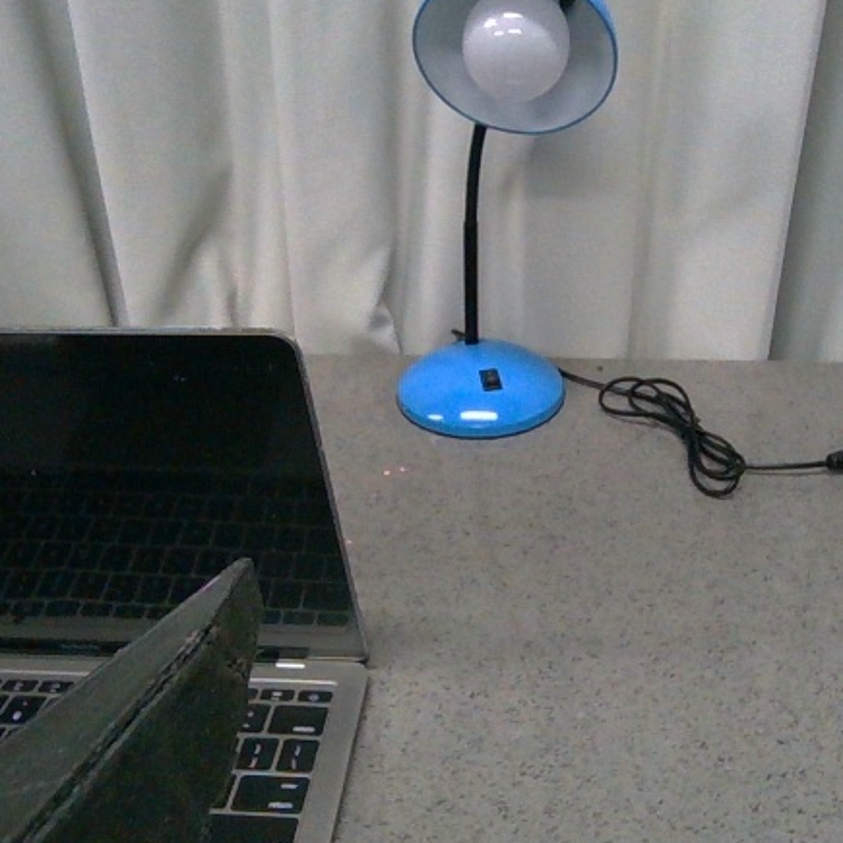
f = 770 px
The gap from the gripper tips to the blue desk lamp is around 37.8 cm.
